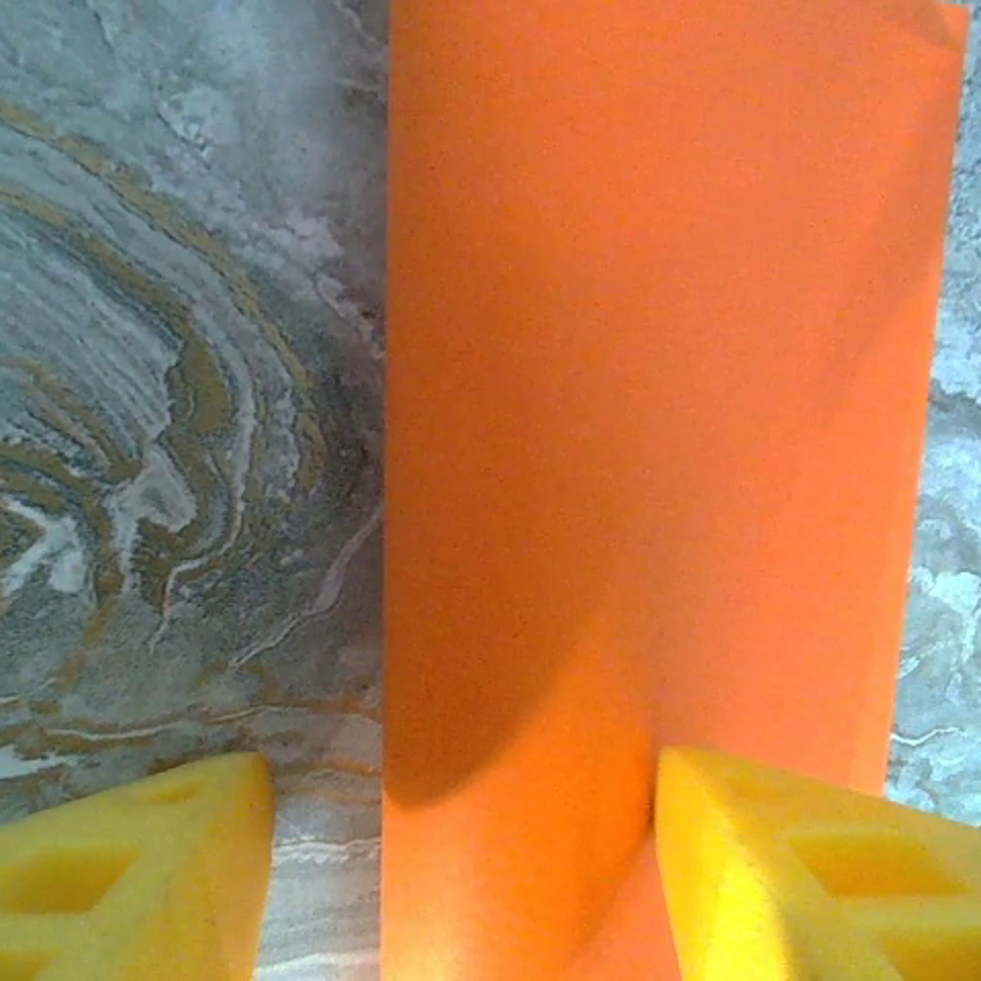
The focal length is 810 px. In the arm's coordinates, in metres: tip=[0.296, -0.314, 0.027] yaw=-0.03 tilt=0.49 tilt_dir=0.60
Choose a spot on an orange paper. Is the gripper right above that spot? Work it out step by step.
Orange paper: pixel (667, 223)
Going straight down, the gripper lands at: (450, 783)
Offset right in the picture ≈ 0.026 m
Offset up in the picture ≈ 0.065 m
Picture right, in the arm's axes = (cos(yaw), sin(yaw)) = (cos(-0.03), sin(-0.03)) = (1.000, -0.030)
Picture up, in the arm's axes = (-sin(yaw), cos(yaw)) = (0.030, 1.000)
Move = offset right × picture right + offset up × picture up = 0.026 × (1.000, -0.030) + 0.065 × (0.030, 1.000) = (0.028, 0.064) m
Target = tip + move = (0.296, -0.314) + (0.028, 0.064) = (0.324, -0.250) m
Distance to move = √(0.028² + 0.064²) = 0.070 m
Lined up (within 0.02 m)? 0.070 ≥ 0.02, so no
